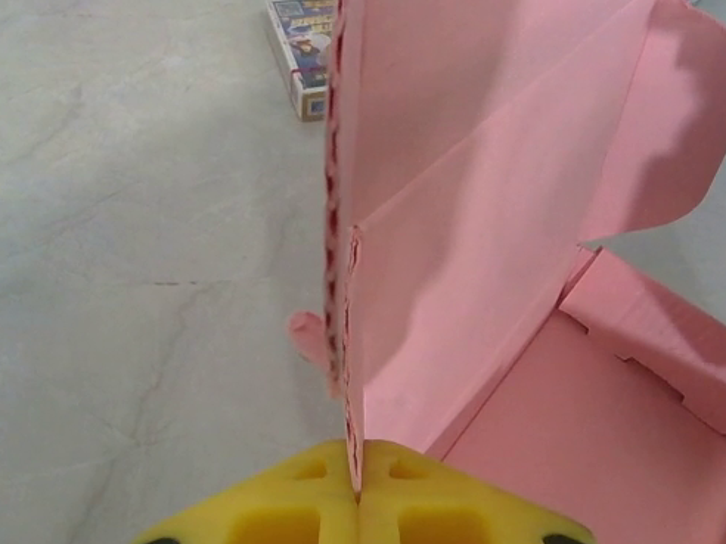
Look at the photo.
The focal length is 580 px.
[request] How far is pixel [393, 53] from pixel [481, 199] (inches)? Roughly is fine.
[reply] 2 inches
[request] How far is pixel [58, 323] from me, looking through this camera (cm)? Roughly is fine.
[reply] 23 centimetres
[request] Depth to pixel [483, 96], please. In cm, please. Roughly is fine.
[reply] 9 centimetres
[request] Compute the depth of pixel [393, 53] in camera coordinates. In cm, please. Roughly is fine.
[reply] 7 centimetres
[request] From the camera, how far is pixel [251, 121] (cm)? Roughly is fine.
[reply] 31 centimetres
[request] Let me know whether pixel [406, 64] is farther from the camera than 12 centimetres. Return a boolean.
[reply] false
